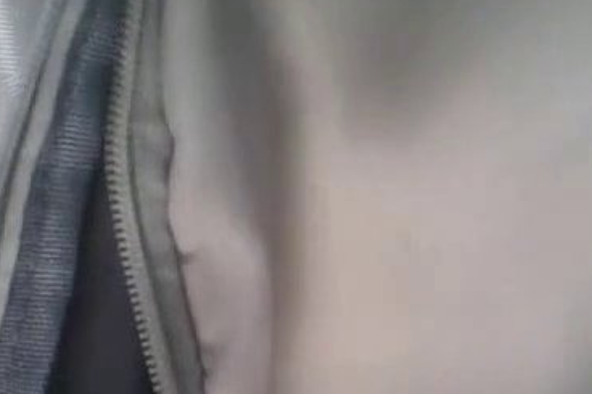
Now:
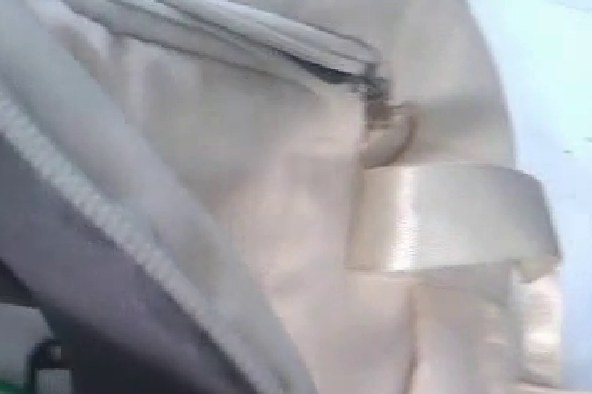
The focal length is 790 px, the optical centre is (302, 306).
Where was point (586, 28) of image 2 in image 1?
out of view
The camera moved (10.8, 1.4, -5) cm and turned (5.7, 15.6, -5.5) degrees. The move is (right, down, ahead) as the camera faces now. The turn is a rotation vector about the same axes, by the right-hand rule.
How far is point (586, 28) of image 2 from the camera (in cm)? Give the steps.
Match in image 1: out of view, so can't triangulate
Depth by eye ≈ 48.0 cm
